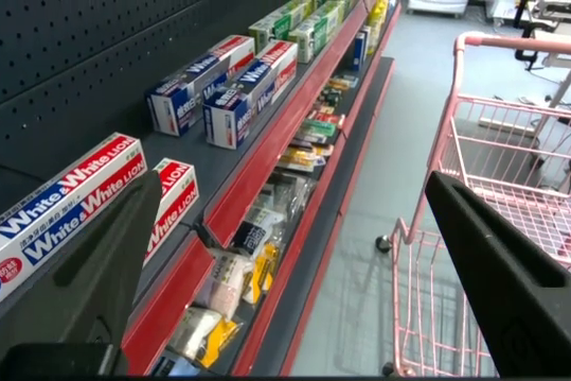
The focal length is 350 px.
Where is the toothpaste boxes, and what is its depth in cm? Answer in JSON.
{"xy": [70, 217], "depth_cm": 33.1}
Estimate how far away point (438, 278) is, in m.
1.362
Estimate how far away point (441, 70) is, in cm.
265.2
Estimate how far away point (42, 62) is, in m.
0.467
